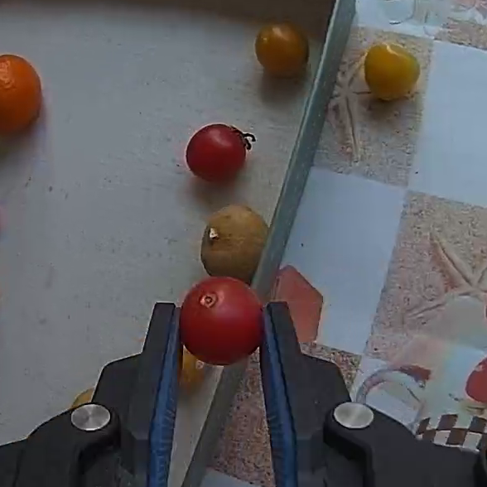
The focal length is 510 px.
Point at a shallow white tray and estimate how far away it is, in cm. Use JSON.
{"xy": [136, 28], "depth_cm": 22.8}
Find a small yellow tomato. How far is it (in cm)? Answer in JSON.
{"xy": [388, 65], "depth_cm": 17.2}
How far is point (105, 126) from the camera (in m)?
0.222
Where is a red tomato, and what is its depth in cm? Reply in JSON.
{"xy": [219, 312], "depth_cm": 11.2}
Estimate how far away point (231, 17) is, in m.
0.213
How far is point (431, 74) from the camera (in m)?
0.184
